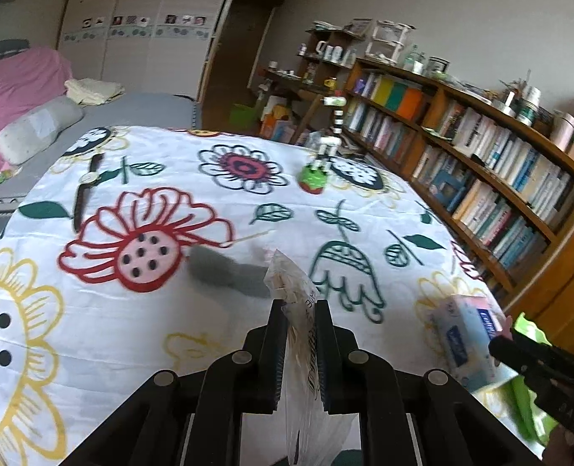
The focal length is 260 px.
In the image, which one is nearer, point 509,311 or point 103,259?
point 103,259

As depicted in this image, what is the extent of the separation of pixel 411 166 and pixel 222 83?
412.9 cm

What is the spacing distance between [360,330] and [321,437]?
0.150 metres

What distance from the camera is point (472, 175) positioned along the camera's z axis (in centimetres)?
87.6

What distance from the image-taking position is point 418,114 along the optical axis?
1.131 metres

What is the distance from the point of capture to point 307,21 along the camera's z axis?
100.49 inches

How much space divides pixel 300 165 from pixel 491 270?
834 mm

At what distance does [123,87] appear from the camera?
2472mm

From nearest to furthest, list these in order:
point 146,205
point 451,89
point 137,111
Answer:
point 146,205 < point 451,89 < point 137,111

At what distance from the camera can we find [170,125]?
4.528 ft

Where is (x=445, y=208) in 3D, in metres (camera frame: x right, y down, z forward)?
(0.694, -0.115, 0.988)

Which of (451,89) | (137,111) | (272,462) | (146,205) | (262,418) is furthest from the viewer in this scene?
(137,111)

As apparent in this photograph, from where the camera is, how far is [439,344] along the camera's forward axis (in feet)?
0.830

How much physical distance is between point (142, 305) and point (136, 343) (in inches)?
1.42

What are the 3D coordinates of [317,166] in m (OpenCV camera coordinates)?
(0.048, -0.106, 0.402)

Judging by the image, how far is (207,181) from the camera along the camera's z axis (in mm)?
358

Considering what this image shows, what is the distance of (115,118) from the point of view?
4.150 feet

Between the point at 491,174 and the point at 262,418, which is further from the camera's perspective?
the point at 491,174

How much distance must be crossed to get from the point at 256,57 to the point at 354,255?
5310mm

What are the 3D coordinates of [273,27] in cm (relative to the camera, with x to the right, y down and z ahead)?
(-31.7, -384.0, 371.7)

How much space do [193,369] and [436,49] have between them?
5.659 feet

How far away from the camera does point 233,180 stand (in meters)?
0.378

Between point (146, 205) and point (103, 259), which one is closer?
point (103, 259)
